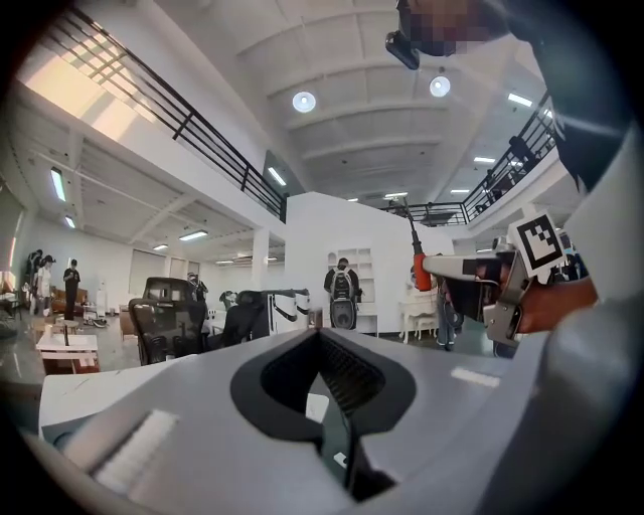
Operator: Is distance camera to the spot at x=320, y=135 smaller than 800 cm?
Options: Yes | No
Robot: Yes
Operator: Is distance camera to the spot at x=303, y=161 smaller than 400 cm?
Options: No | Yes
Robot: No
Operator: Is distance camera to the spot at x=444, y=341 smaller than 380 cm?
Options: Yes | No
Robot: Yes
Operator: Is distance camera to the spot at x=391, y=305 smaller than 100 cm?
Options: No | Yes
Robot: No
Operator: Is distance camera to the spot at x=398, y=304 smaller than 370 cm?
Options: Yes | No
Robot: Yes
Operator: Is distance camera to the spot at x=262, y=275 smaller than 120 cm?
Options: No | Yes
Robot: No
